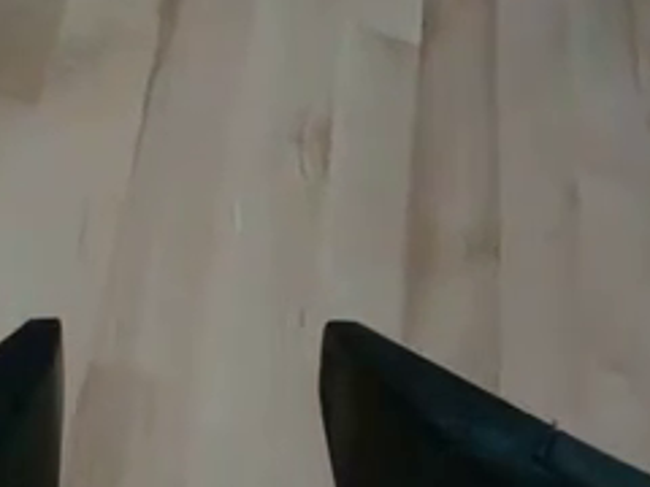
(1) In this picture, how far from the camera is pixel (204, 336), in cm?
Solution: Looks like 36.5 cm.
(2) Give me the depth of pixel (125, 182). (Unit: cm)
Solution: That's 37.4 cm.
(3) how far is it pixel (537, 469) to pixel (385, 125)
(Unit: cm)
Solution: It's about 38.5 cm.
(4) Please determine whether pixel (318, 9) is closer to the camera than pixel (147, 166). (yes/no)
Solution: No.
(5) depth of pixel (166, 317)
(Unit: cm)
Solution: About 36.0 cm.
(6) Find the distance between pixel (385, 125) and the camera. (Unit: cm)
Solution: Somewhere near 45.2 cm.
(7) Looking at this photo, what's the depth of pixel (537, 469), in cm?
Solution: I'd estimate 7.5 cm.
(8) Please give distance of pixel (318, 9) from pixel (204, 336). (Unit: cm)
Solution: It comes to 19.3 cm.
